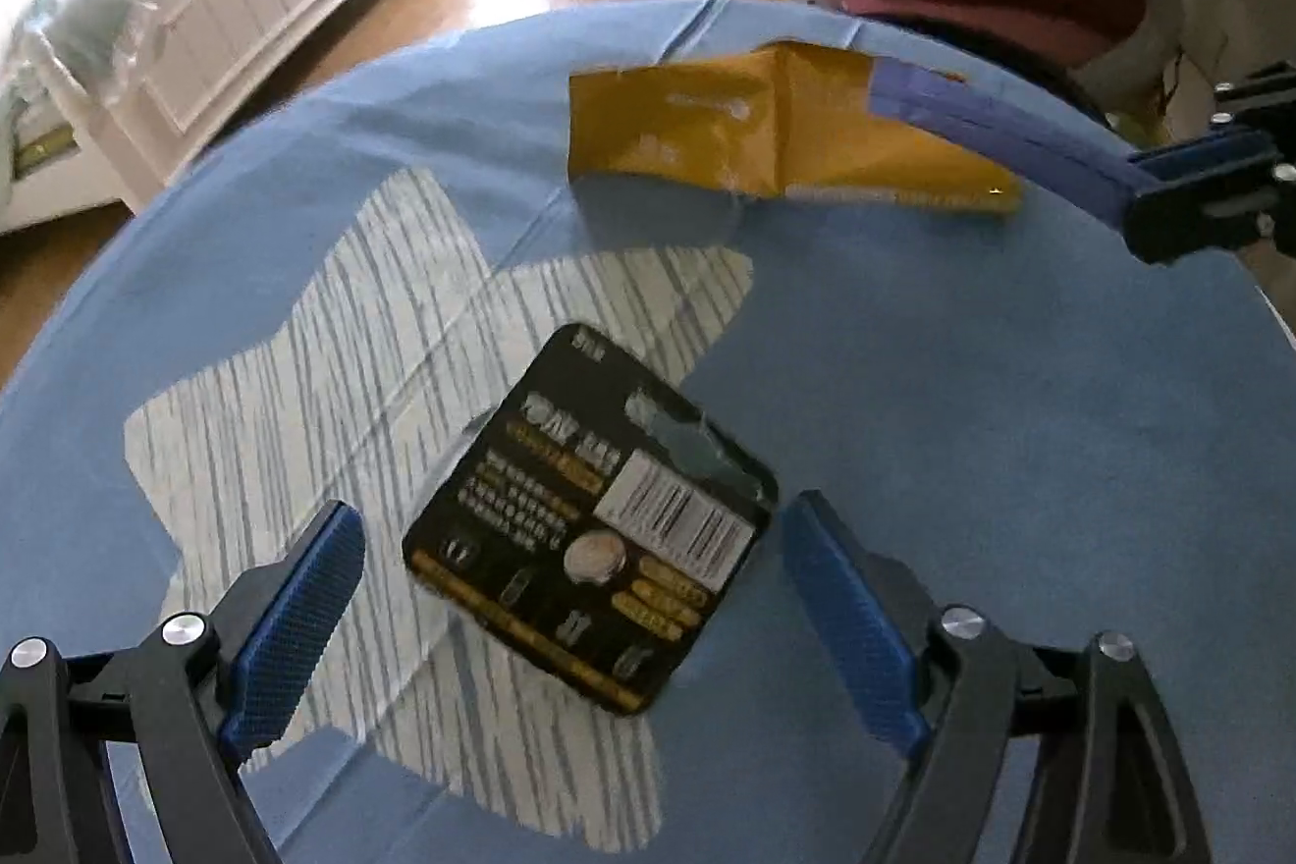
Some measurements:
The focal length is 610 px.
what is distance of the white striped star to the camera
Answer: 16.1 cm
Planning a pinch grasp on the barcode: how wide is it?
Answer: 1.6 cm
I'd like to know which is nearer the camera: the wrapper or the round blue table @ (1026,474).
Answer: the round blue table
